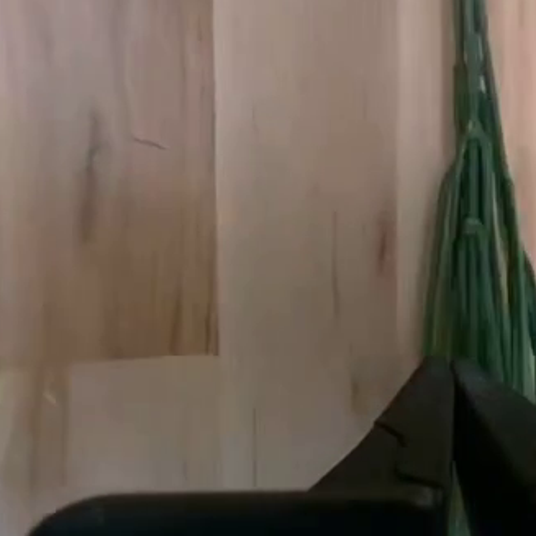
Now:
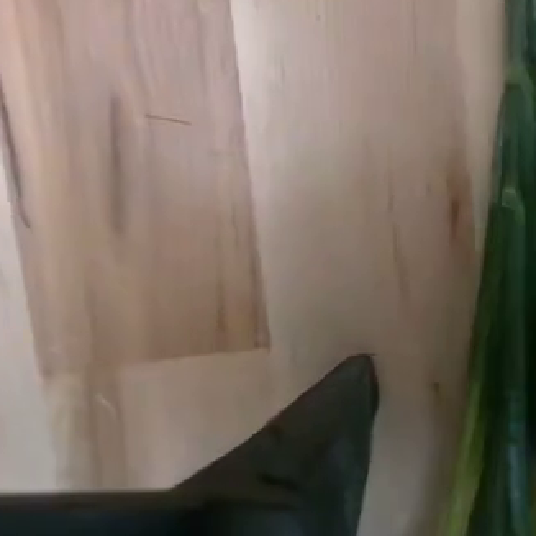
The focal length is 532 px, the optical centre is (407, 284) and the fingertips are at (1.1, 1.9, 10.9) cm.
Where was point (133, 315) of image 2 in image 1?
[90, 317]
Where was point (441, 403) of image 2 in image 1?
[358, 400]
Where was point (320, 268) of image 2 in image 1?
[270, 287]
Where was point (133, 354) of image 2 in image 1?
[86, 354]
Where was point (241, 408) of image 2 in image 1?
[186, 407]
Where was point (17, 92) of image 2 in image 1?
out of view
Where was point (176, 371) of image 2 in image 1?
[127, 371]
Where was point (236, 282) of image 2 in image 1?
[194, 294]
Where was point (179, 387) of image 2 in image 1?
[129, 386]
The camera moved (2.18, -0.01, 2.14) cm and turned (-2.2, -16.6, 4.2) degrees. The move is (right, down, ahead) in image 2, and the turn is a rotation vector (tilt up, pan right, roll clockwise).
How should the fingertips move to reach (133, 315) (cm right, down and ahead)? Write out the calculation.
Match in image 1: (90, 317)
Lens distortion: small
Corrected for the turn = (90, 317) rotated by (2.2, 16.6, -4.2) degrees = (275, 309)
Parallax in x = 275 - 133 = 142 px
Pixels from centre = 275 - 407 = -132 px
Depth = (focal length * move right - pixels from centre * move ahead) / parallax = (532 * 2.18 - (-132) * 2.14) / 142 = (1159.76 - (-282.48)) / 142 = 1442.24 / 142 = 10.2 cm
Right of the camera = (x - centre x) * depth / focal length = (133 - 407) * 10.2 / 532 = -5.3 cm
Down from the camera = (y - centre y) * depth / focal length = (315 - 284) * 10.2 / 532 = 0.6 cm
From the fingertips = (right, down, depth) - fingertips = (-5.3, 0.6, 10.2) - (1.1, 1.9, 10.9) = (-6.4, -1.3, -0.7) cm
Between the fingers? no
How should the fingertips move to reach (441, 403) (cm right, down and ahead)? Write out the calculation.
Match in image 1: (358, 400)
Lens distortion: small
Corrected for the turn = (358, 400) rotated by (2.2, 16.6, -4.2) degrees = (521, 378)
Parallax in x = 521 - 441 = 80 px
Pixels from centre = 521 - 407 = 114 px
Depth = (focal length * move right - pixels from centre * move ahead) / parallax = (532 * 2.18 - 114 * 2.14) / 80 = (1159.76 - 243.96) / 80 = 915.8 / 80 = 11.4 cm
Right of the camera = (x - centre x) * depth / focal length = (441 - 407) * 11.4 / 532 = 0.7 cm
Down from the camera = (y - centre y) * depth / focal length = (403 - 284) * 11.4 / 532 = 2.6 cm
From the fingertips = (right, down, depth) - fingertips = (0.7, 2.6, 11.4) - (1.1, 1.9, 10.9) = (-0.4, 0.7, 0.5) cm
Between the fingers? yes
